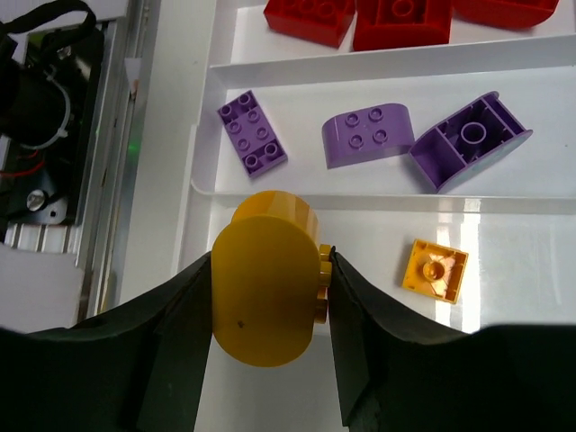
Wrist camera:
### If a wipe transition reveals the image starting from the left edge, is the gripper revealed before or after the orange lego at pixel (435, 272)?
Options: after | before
before

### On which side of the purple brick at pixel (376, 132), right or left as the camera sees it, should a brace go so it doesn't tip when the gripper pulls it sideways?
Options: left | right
left

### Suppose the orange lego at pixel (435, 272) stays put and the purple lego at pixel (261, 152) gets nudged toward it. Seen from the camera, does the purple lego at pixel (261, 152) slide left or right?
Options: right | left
right

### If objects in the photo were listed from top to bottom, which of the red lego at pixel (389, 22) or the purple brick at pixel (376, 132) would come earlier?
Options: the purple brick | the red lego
the red lego

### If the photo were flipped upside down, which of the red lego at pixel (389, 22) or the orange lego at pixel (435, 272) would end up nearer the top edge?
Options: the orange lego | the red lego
the orange lego

